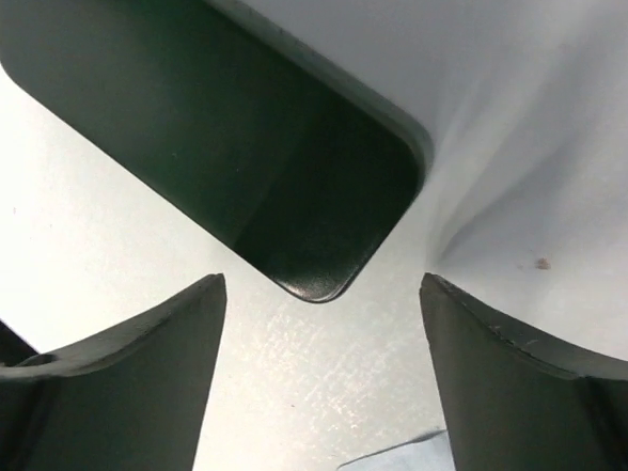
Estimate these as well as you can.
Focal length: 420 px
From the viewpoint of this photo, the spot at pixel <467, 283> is 15.0cm away.
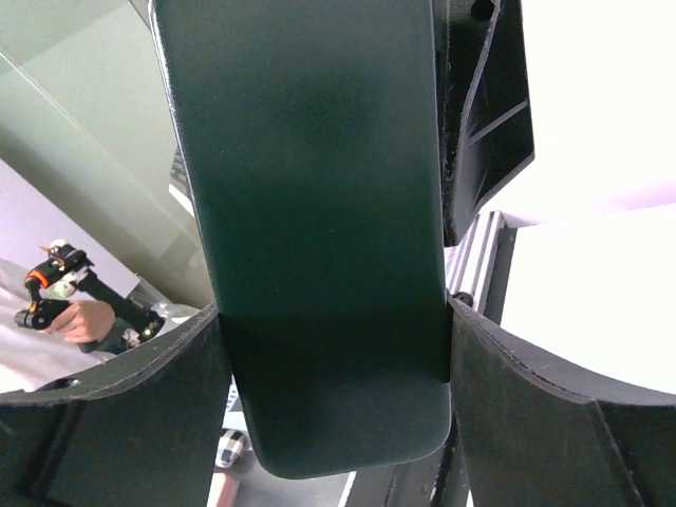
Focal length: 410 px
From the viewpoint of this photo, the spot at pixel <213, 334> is 11.7cm away.
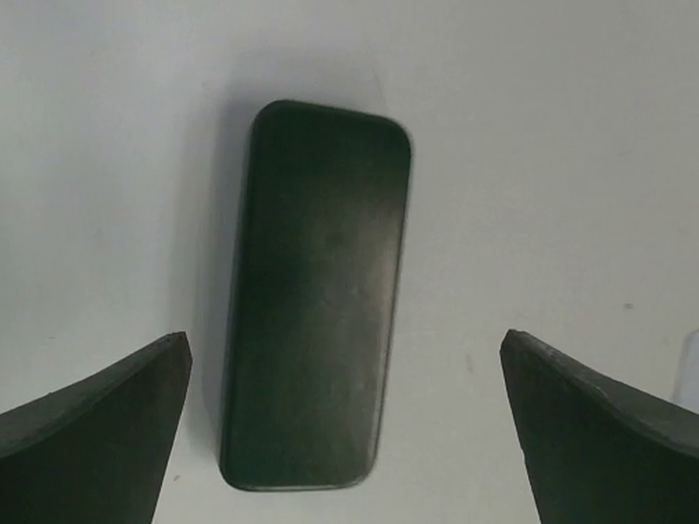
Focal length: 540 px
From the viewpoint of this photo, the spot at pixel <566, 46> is 28.3cm away.
